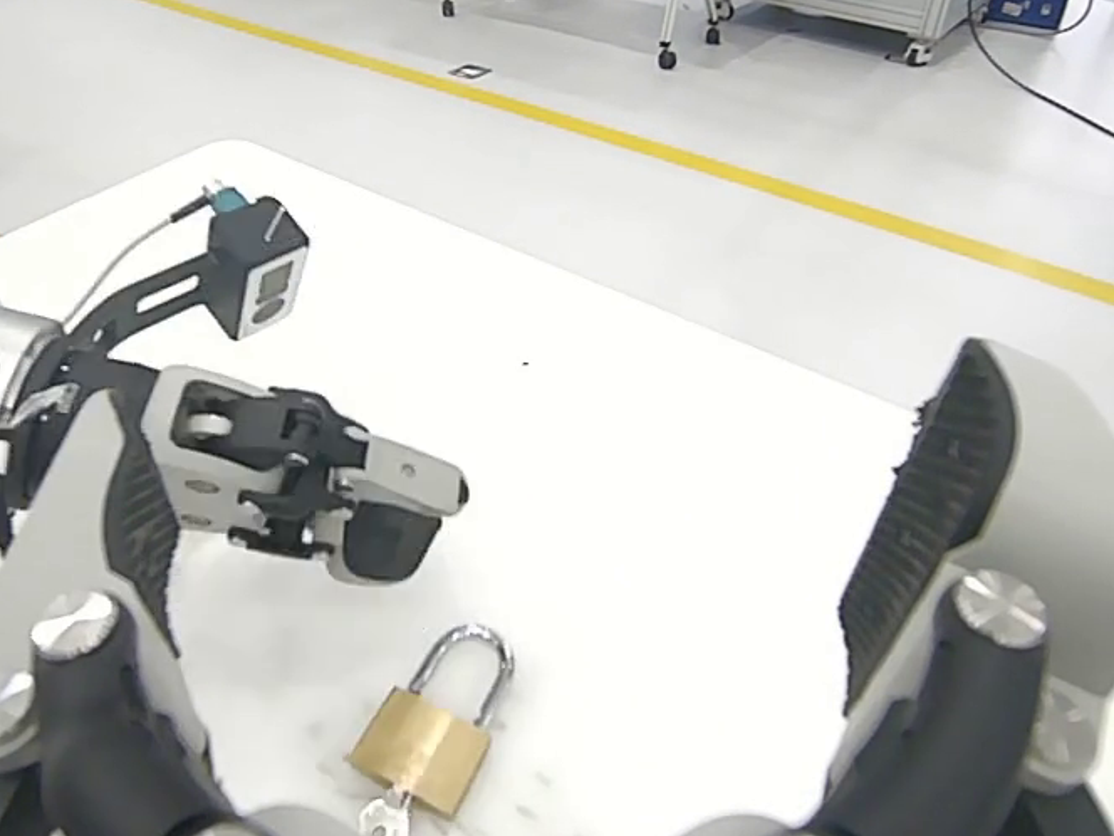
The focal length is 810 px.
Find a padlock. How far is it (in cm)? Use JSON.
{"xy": [420, 752], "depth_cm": 30.0}
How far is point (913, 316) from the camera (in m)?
1.797
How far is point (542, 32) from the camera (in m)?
3.336
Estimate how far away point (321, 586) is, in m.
0.370
